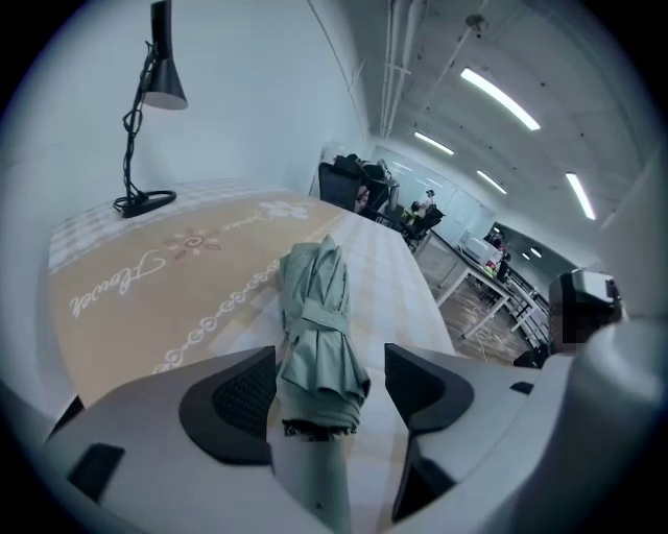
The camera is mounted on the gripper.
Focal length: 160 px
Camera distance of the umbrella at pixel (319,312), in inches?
roughly 5.3 inches
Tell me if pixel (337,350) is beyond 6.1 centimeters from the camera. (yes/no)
yes
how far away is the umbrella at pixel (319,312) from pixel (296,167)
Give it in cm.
roughly 177.1 centimeters
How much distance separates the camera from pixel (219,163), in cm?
roughly 67.1 centimeters
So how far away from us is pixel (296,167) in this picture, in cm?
roughly 147.2 centimeters
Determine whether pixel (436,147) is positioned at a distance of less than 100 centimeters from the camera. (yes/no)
no
